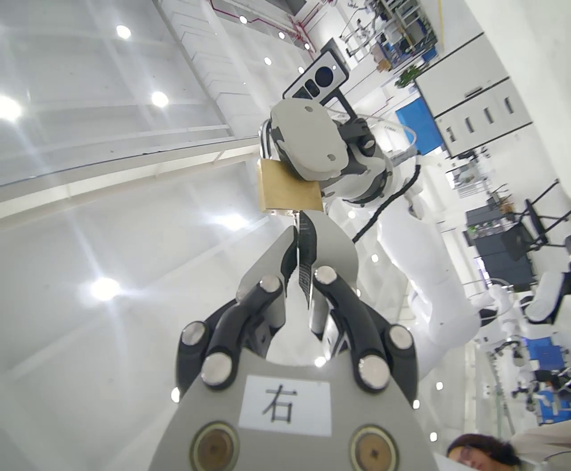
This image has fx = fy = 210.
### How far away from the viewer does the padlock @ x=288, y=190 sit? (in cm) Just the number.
12.8

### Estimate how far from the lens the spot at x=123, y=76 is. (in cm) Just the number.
262.9

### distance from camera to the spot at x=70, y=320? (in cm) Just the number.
182.6

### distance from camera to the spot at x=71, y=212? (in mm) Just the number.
2010

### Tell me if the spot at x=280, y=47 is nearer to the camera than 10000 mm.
Yes

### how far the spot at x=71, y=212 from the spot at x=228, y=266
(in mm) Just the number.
1897

